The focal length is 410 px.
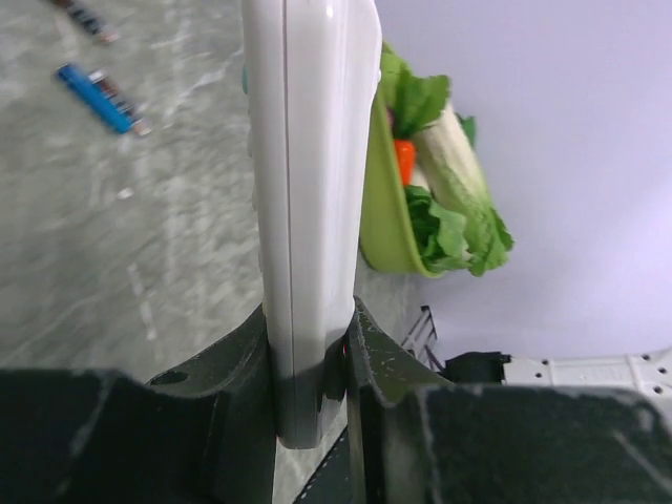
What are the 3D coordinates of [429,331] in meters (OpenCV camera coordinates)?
(0.189, 0.152, 0.813)

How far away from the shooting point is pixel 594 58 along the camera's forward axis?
0.66 meters

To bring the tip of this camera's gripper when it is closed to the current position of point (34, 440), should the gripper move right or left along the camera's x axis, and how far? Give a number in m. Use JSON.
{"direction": "left", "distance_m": 0.017}

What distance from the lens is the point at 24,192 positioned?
19.2 centimetres

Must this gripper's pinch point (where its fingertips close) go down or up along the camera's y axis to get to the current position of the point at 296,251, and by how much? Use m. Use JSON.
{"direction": "up", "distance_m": 0.018}

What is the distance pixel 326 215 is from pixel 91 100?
218 millimetres

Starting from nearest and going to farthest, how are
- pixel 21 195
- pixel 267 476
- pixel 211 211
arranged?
pixel 267 476 < pixel 21 195 < pixel 211 211

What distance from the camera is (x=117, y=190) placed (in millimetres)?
238

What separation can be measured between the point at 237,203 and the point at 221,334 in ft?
0.36

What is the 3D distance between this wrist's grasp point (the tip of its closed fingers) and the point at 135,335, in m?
0.14

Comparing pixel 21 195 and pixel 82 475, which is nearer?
pixel 82 475

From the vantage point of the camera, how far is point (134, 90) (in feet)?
0.87

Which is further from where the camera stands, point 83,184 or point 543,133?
point 543,133

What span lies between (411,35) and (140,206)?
686 mm

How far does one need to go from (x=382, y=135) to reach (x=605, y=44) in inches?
17.34

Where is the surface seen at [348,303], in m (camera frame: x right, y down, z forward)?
(0.003, 0.012, 0.101)

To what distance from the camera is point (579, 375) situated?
1.495ft

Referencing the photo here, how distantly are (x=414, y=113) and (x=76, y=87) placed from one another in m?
0.41

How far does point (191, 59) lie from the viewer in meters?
0.32

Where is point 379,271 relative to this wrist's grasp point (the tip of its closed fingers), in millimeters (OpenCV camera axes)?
(73, 7, 463)

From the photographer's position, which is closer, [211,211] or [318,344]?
[318,344]

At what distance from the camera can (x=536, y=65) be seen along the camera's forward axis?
690mm

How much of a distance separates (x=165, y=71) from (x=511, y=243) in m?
0.57

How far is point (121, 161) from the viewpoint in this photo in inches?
9.62

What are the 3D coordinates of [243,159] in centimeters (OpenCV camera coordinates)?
(-8.0, -8.3, 35.7)

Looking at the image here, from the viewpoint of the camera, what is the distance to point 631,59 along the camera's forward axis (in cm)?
64.0

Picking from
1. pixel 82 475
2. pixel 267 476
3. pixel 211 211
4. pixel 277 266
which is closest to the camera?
pixel 82 475
